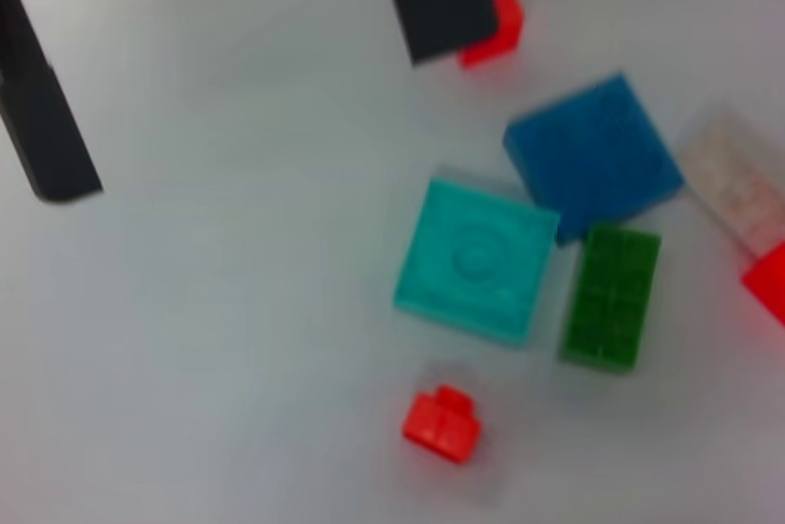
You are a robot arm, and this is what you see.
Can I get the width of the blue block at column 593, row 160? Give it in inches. Probably around 1.3 in.
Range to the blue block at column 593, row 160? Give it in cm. Somewhere near 21.8 cm.
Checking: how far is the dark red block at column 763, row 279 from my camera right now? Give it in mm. Maybe 207 mm.
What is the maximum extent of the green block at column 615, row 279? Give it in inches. Around 1.3 in long.
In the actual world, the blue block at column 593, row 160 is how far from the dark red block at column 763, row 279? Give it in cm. Roughly 4.7 cm.
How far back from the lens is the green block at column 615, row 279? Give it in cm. 20.8 cm.
